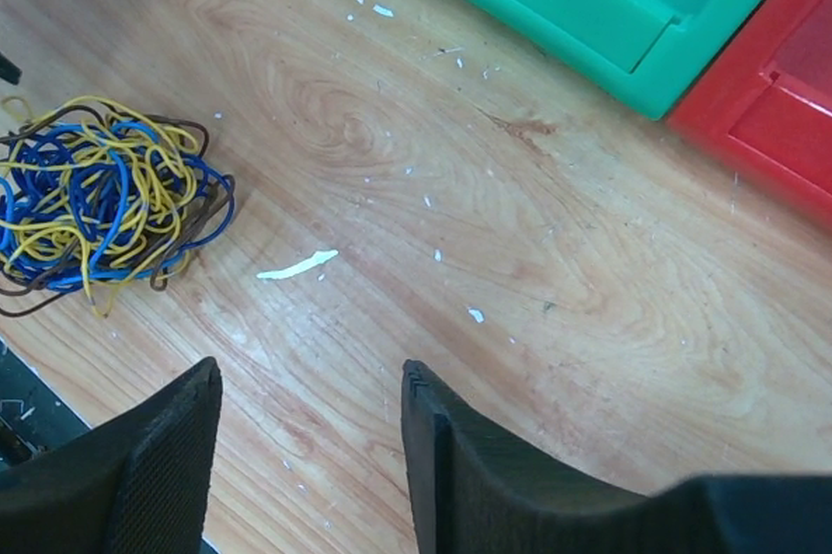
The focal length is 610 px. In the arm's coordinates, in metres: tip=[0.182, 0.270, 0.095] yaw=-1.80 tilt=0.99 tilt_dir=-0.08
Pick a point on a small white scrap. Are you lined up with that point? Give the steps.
Small white scrap: at (323, 257)
Going straight down, the gripper lands at: (371, 370)
Error right in the image ~ -0.018 m
Error up in the image ~ 0.044 m
Image right, in the arm's axes = (cos(yaw), sin(yaw)) = (cos(-1.80), sin(-1.80)) = (-0.227, -0.974)
Image up, in the arm's axes = (-sin(yaw), cos(yaw)) = (0.974, -0.227)
Move = error right * image right + error up * image up = -0.018 * (-0.227, -0.974) + 0.044 * (0.974, -0.227) = (0.047, 0.008) m
New position = tip + move = (0.182, 0.270) + (0.047, 0.008) = (0.229, 0.278) m
Length of the move = sqrt(0.047**2 + 0.008**2) = 0.048 m
Lined up (within 0.02 m)? 0.048 >= 0.02, so no
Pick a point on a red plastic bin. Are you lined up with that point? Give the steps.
Red plastic bin: at (807, 107)
Going straight down, the gripper lands at: (371, 370)
Error right in the image ~ 0.128 m
Error up in the image ~ 0.071 m
Image right, in the arm's axes = (cos(yaw), sin(yaw)) = (cos(-1.80), sin(-1.80)) = (-0.227, -0.974)
Image up, in the arm's axes = (-sin(yaw), cos(yaw)) = (0.974, -0.227)
Move = error right * image right + error up * image up = 0.128 * (-0.227, -0.974) + 0.071 * (0.974, -0.227) = (0.040, -0.141) m
New position = tip + move = (0.182, 0.270) + (0.040, -0.141) = (0.222, 0.129) m
Length of the move = sqrt(0.040**2 + (-0.141)**2) = 0.147 m
Lined up (within 0.02 m)? 0.147 >= 0.02, so no
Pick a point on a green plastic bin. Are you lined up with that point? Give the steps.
Green plastic bin: at (637, 20)
Going straight down, the gripper lands at: (371, 370)
Error right in the image ~ 0.088 m
Error up in the image ~ 0.102 m
Image right, in the arm's axes = (cos(yaw), sin(yaw)) = (cos(-1.80), sin(-1.80)) = (-0.227, -0.974)
Image up, in the arm's axes = (-sin(yaw), cos(yaw)) = (0.974, -0.227)
Move = error right * image right + error up * image up = 0.088 * (-0.227, -0.974) + 0.102 * (0.974, -0.227) = (0.079, -0.109) m
New position = tip + move = (0.182, 0.270) + (0.079, -0.109) = (0.261, 0.161) m
Length of the move = sqrt(0.079**2 + (-0.109)**2) = 0.135 m
Lined up (within 0.02 m)? 0.135 >= 0.02, so no
